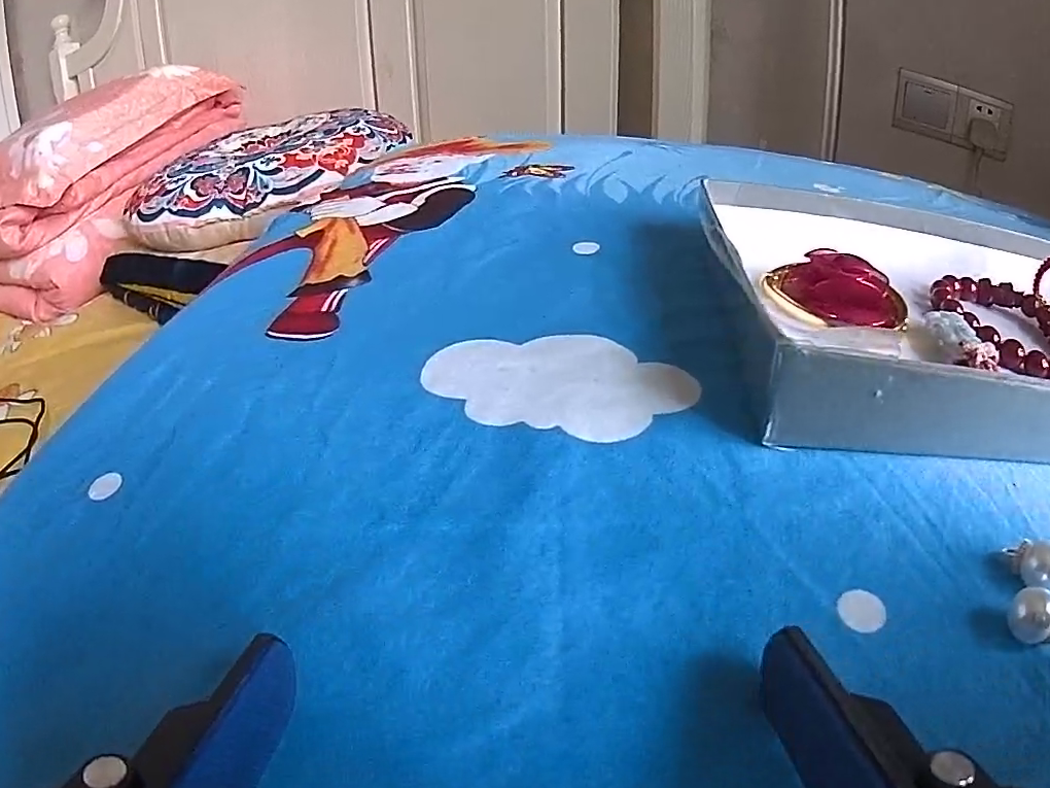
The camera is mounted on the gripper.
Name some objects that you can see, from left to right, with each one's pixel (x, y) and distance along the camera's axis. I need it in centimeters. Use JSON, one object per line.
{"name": "colorful patterned pillow", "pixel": [224, 191], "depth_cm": 56.9}
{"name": "white wall socket", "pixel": [938, 108], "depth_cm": 62.2}

